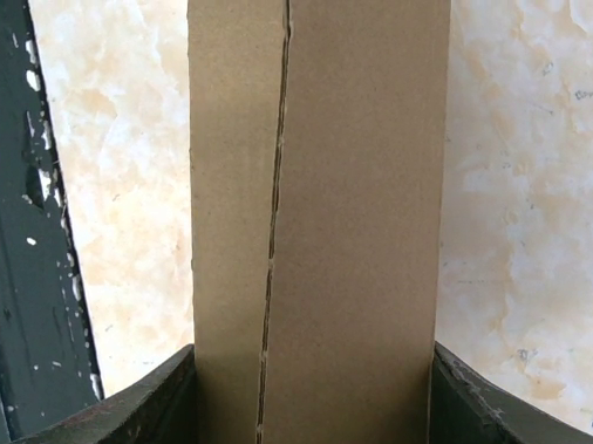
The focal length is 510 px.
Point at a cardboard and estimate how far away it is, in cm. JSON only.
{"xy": [320, 73], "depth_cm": 10.6}
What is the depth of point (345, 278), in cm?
11.5
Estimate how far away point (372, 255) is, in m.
0.117
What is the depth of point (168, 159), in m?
0.301
